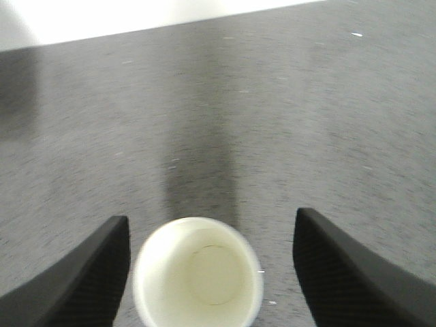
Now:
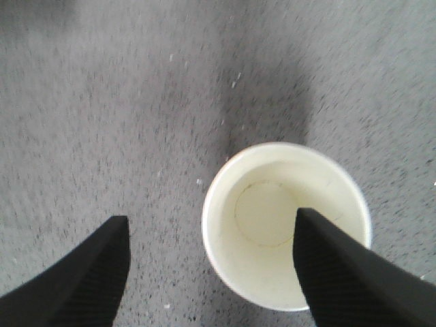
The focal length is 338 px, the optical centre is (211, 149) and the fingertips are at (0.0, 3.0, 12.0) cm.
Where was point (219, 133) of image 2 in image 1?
[166, 211]
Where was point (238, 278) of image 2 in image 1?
out of view
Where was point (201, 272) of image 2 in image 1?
out of view
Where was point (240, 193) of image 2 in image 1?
[188, 259]
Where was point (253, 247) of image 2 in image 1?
[203, 307]
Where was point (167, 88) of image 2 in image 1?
[119, 179]
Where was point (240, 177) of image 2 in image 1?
[172, 246]
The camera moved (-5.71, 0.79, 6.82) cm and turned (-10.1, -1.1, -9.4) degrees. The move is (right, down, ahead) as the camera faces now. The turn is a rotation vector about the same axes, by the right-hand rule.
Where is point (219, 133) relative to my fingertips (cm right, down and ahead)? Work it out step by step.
Match in image 1: (166, 211)
Lens distortion: small
Without the rotation = (166, 211) rotated by (10.1, 1.1, 9.4) degrees = (169, 143)
Disparity in x = 169 - 219 = -50 px
Pixels from centre = 169 - 211 = -42 px
Depth = (focal length · move right - pixels from centre · move ahead) / disparity = (338 · (-5.71) - (-42) · 6.82) / (-50) = (-1929.98 - (-286.44)) / (-50) = -1643.54 / (-50) = 32.9 cm
Right of the camera = (x - centre x) · depth / focal length = (219 - 211) · 32.9 / 338 = 0.8 cm
Down from the camera = (y - centre y) · depth / focal length = (133 - 149) · 32.9 / 338 = -1.6 cm
Offset = (right, down, depth) - fingertips = (0.8, -1.6, 32.9) - (0.0, 3.0, 12.0) = (0.8, -4.6, 20.9) cm
Between the fingers? no
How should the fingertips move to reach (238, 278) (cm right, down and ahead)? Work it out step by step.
Match in image 1: out of view, so can't triangulate
Estimated depth ≈ 20.6 cm
Right of the camera = (x - centre x) · depth / focal length = (238 - 211) · 20.6 / 338 = 1.6 cm
Down from the camera = (y - centre y) · depth / focal length = (278 - 149) · 20.6 / 338 = 7.9 cm
Offset = (right, down, depth) - fingertips = (1.6, 7.9, 20.6) - (0.0, 3.0, 12.0) = (1.6, 4.9, 8.6) cm
Between the fingers? no
